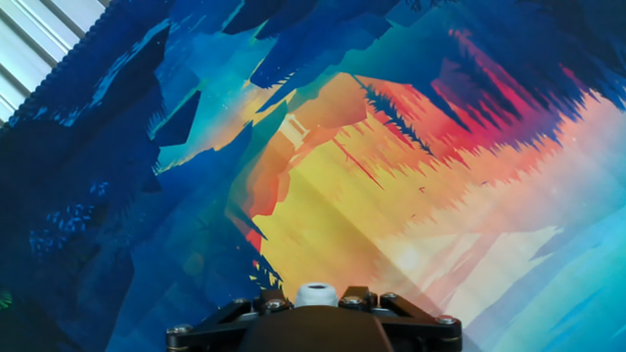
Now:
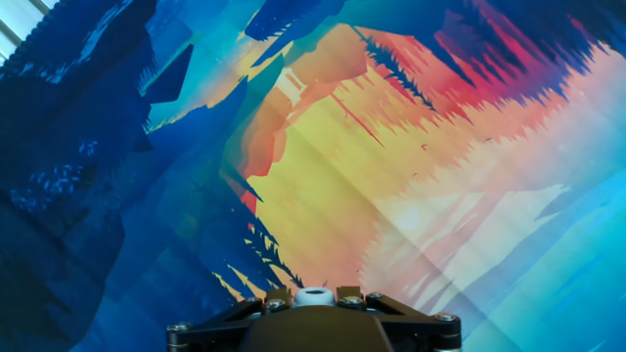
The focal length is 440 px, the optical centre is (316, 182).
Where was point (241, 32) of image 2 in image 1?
[246, 80]
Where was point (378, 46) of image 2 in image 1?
[377, 94]
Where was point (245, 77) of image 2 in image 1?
[250, 122]
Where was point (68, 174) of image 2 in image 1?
[80, 213]
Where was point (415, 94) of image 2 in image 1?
[413, 139]
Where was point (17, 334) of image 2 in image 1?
out of view
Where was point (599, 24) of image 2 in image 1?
[592, 73]
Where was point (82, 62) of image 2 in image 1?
[94, 106]
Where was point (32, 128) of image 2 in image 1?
[46, 169]
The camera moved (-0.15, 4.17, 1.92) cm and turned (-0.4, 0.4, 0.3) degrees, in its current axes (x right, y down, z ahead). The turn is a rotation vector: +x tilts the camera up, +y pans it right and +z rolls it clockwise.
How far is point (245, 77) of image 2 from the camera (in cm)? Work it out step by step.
Match in image 1: (250, 122)
Lens distortion: small
Without the rotation = (250, 122) rotated by (0.4, -0.4, -0.3) degrees = (246, 119)
Shift in y = 119 − 77 = 42 px
Pixels from centre = 119 − 182 = -63 px
Depth = (focal length × move down − pixels from centre × move ahead) ÷ shift = (440 × 4.17 − (-63) × 1.92) ÷ 42 = (1834.8 − (-120.96)) ÷ 42 = 1955.76 ÷ 42 = 46.6 cm
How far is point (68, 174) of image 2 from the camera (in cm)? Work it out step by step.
Match in image 1: (80, 213)
Lens distortion: small
Without the rotation = (80, 213) rotated by (0.4, -0.4, -0.3) degrees = (76, 211)
Shift in y = 211 − 174 = 37 px
Pixels from centre = 211 − 182 = 29 px
Depth = (focal length × move down − pixels from centre × move ahead) ÷ shift = (440 × 4.17 − 29 × 1.92) ÷ 37 = (1834.8 − 55.68) ÷ 37 = 1779.12 ÷ 37 = 48.1 cm
